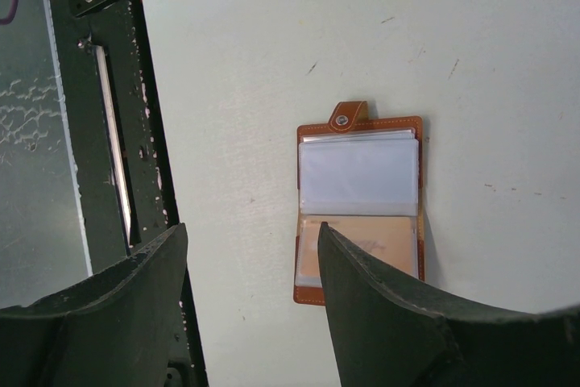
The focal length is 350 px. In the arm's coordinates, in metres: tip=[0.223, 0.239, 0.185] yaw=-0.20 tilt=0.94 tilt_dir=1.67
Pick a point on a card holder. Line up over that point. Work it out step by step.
Card holder: pixel (359, 153)
Going straight down, the gripper lands at: (323, 210)
Error right in the picture ~ 0.031 m
Error up in the picture ~ 0.049 m
Picture right, in the arm's axes = (cos(yaw), sin(yaw)) = (cos(-0.20), sin(-0.20)) = (0.980, -0.199)
Picture up, in the arm's axes = (-sin(yaw), cos(yaw)) = (0.199, 0.980)
Move = error right * picture right + error up * picture up = 0.031 * (0.980, -0.199) + 0.049 * (0.199, 0.980) = (0.040, 0.042) m
Target = tip + move = (0.223, 0.239) + (0.040, 0.042) = (0.263, 0.281) m
Length of the move = sqrt(0.040**2 + 0.042**2) = 0.058 m
Already lined up (within 0.02 m)? 0.058 >= 0.02, so no
